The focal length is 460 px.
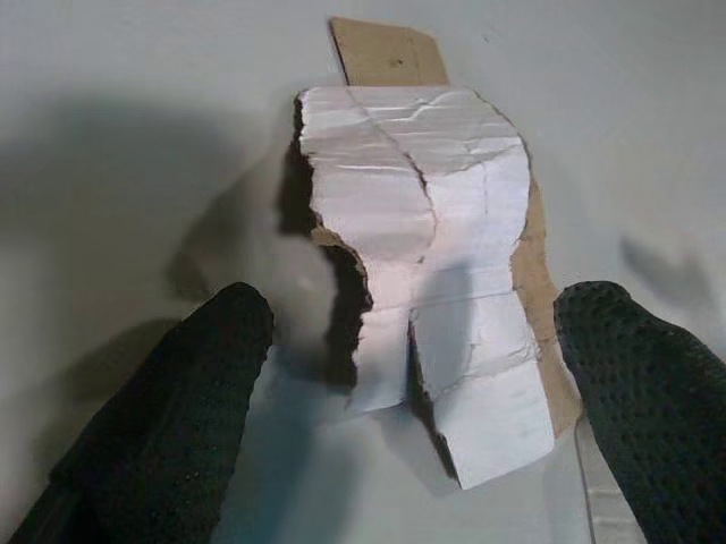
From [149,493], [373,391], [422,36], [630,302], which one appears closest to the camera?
[149,493]

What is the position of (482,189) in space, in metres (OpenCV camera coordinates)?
(0.032, -0.024, 0.128)

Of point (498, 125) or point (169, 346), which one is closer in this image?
point (169, 346)

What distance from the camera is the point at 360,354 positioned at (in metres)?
0.11

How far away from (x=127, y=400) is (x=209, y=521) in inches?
0.90

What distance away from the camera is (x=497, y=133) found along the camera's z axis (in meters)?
0.14

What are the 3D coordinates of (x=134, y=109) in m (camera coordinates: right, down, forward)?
(-0.054, -0.039, 0.107)

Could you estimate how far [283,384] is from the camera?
112 mm

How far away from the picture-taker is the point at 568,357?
9.4cm

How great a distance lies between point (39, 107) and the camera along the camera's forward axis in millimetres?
97

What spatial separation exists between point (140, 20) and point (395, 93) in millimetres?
72

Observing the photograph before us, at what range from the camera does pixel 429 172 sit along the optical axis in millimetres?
116

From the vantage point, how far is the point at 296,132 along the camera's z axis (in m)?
0.13

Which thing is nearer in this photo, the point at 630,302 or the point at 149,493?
the point at 149,493

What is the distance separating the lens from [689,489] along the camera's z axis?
62 millimetres

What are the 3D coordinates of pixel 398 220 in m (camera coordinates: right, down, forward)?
(0.008, -0.013, 0.110)

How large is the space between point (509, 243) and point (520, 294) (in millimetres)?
21

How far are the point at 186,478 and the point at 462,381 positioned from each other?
0.08 meters

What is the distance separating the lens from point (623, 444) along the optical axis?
0.249 feet

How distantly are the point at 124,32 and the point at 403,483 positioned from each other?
5.32 inches

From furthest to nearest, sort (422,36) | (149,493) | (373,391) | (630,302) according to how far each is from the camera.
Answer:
(422,36)
(373,391)
(630,302)
(149,493)

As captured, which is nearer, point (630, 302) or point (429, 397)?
point (630, 302)

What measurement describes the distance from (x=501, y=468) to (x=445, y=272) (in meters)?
0.06
